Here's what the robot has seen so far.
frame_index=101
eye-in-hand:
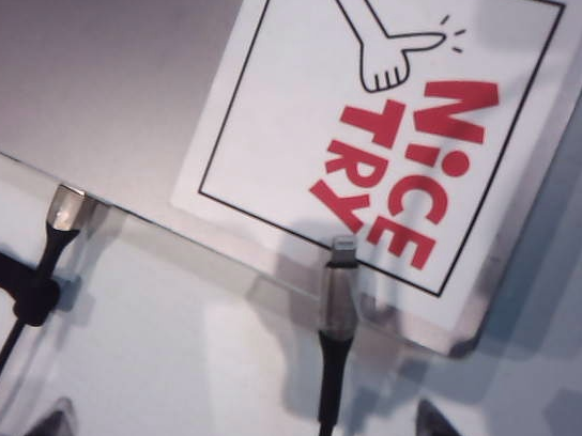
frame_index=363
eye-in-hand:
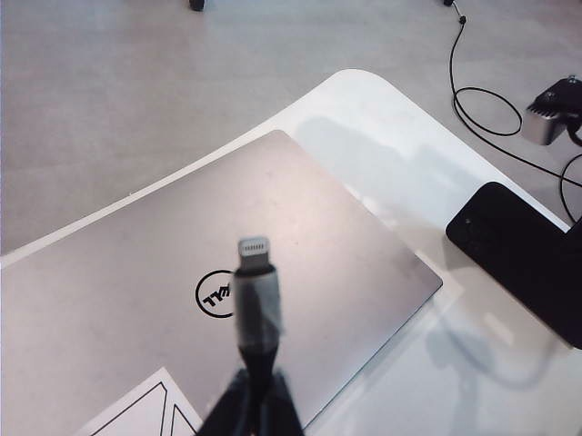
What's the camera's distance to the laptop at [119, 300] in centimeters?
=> 30.7 centimeters
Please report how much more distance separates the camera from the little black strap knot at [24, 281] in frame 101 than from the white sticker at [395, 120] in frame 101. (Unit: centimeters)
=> 6.1 centimeters
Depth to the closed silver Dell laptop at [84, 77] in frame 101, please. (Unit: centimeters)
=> 16.7 centimeters
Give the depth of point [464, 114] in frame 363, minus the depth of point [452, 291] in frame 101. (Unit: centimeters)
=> 155.1 centimeters
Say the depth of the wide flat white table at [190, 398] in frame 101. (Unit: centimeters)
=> 16.4 centimeters
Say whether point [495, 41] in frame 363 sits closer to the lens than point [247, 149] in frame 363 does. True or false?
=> False
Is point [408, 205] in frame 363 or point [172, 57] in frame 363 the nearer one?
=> Point [408, 205] in frame 363
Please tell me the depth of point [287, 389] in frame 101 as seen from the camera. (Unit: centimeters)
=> 15.2 centimeters
